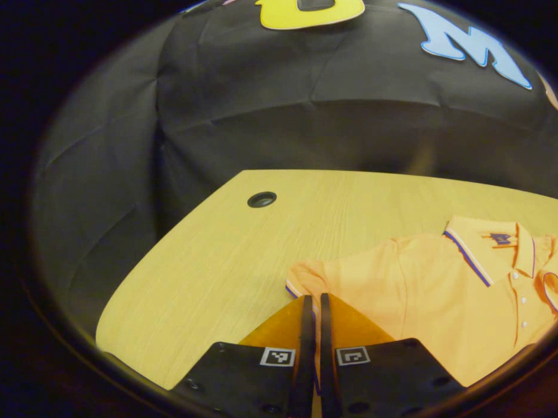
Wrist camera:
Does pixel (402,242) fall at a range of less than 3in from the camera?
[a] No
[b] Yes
[a]
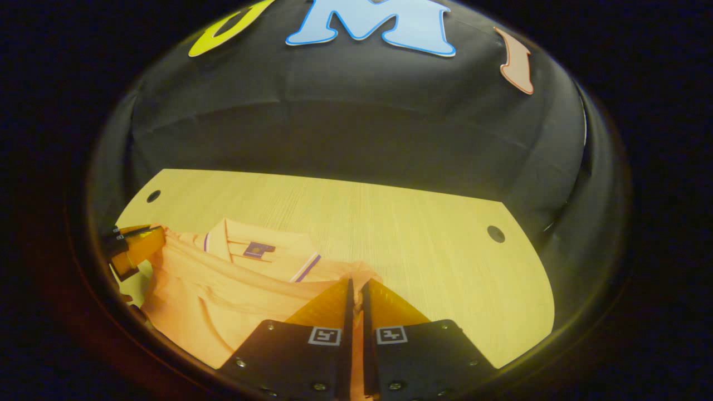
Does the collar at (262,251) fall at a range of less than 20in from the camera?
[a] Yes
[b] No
[a]
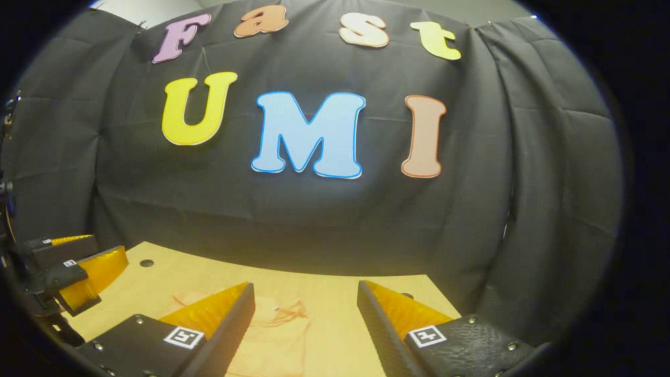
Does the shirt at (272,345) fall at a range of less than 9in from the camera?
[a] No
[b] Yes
[a]
